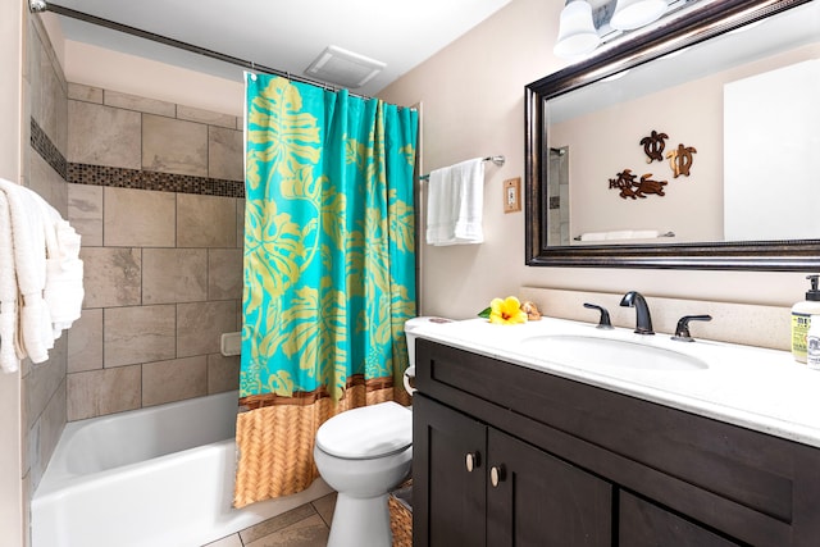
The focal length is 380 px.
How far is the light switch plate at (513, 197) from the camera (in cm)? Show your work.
Edge pixels: (512, 178), (513, 213)
Actual span ≈ 15.2 cm
Span in the image = √((513 - 512)² + (213 - 178)²) = 35 px
Depth = focal length × actual span / span in the image = 380 × 15.2 / 35 = 165.0 cm
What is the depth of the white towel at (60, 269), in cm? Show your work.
Edge pixels: (53, 207), (55, 339)
Actual span ≈ 35.2 cm
Span in the image = √((55 - 53)² + (339 - 207)²) = 132 px
Depth = focal length × actual span / span in the image = 380 × 35.2 / 132 = 101.3 cm
